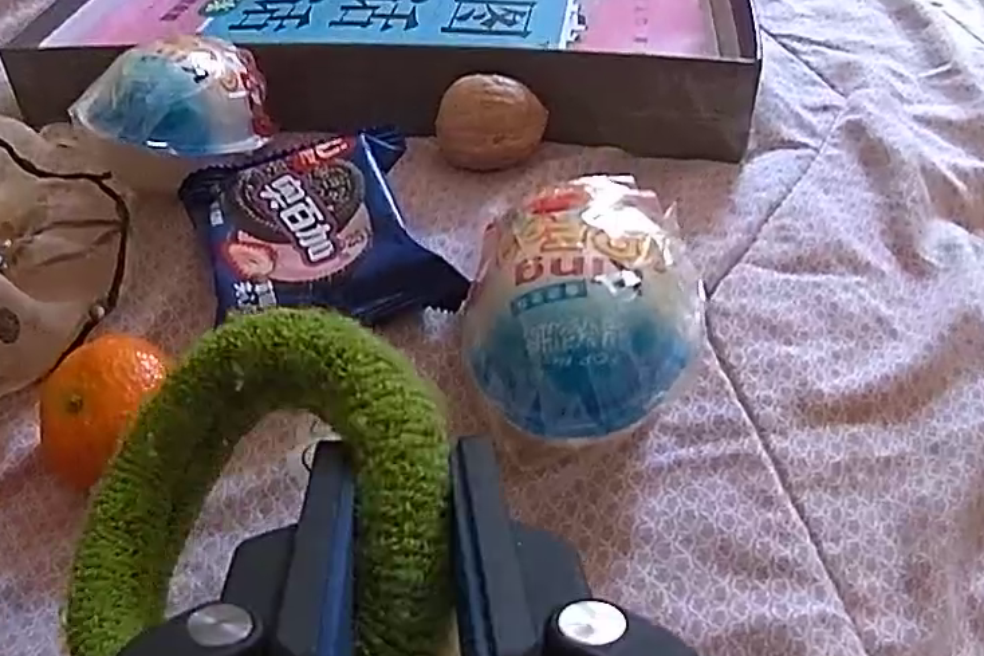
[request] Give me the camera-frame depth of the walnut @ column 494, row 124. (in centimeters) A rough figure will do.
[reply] 25 cm
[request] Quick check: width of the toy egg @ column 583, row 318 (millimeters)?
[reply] 53 mm
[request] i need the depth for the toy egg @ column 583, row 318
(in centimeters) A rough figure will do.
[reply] 16 cm
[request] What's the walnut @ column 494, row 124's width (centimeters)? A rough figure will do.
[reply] 3 cm
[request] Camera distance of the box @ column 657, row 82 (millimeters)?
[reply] 256 mm
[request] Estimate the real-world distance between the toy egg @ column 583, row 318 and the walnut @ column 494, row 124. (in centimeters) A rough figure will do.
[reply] 11 cm
